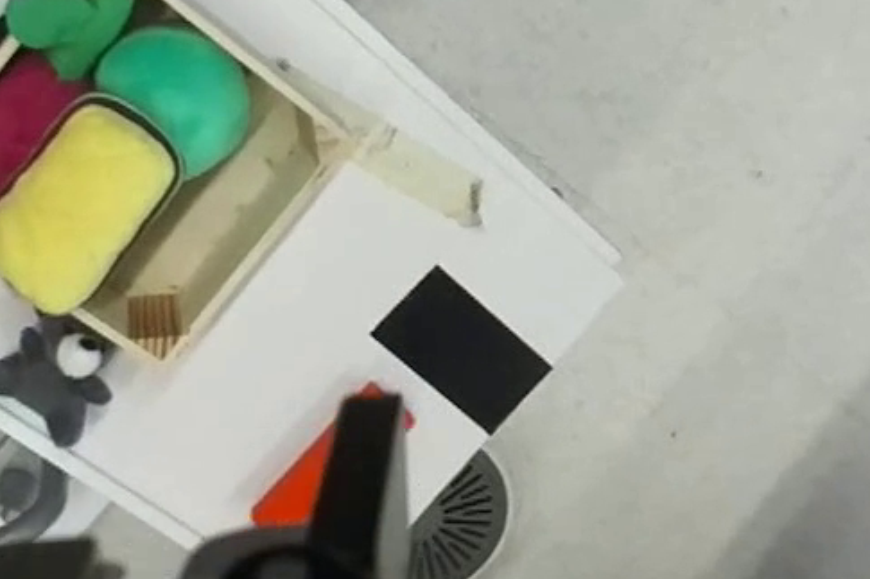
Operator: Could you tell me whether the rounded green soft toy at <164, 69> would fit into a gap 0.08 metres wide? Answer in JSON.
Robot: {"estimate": true}
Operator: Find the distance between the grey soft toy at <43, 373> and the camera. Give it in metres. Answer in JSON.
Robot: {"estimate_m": 0.579}
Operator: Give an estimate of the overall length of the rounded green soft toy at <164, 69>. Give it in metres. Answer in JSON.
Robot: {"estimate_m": 0.061}
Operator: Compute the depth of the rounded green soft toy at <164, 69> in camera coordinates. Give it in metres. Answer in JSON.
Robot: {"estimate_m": 0.519}
